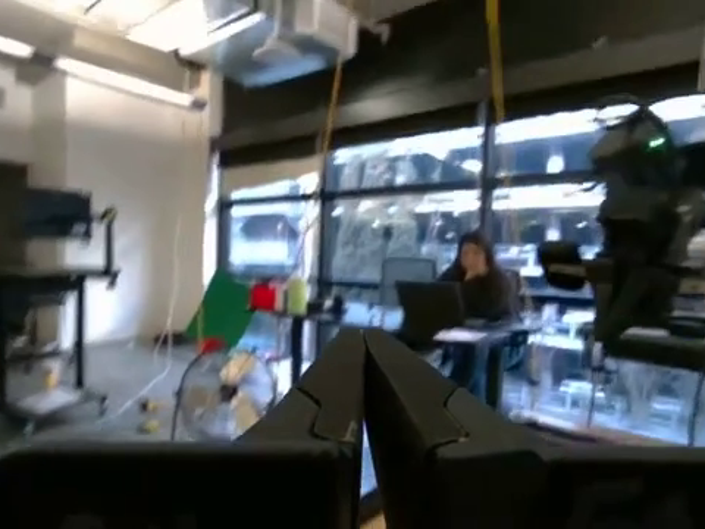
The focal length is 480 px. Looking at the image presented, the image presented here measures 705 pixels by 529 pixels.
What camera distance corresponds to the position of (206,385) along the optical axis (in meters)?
2.563

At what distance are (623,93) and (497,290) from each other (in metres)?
1.401

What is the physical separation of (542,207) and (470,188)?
20.64 inches

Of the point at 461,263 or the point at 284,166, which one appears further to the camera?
the point at 284,166

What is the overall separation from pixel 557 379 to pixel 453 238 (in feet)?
3.998

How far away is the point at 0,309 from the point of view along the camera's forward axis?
2463mm

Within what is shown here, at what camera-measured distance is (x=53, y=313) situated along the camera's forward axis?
144.91 inches

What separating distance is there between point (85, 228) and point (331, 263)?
6.788ft

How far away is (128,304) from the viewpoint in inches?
173.10

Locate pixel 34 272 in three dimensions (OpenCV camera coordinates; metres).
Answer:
(-1.819, 0.046, 2.570)

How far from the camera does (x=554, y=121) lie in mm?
3269

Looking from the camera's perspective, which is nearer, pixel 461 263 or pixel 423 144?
pixel 461 263

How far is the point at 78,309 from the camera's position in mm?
2925

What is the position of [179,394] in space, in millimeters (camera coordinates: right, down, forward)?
(-959, 721, 2557)

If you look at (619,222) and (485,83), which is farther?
(485,83)

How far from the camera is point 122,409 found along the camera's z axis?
2966 mm

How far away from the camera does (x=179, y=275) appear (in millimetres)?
4755
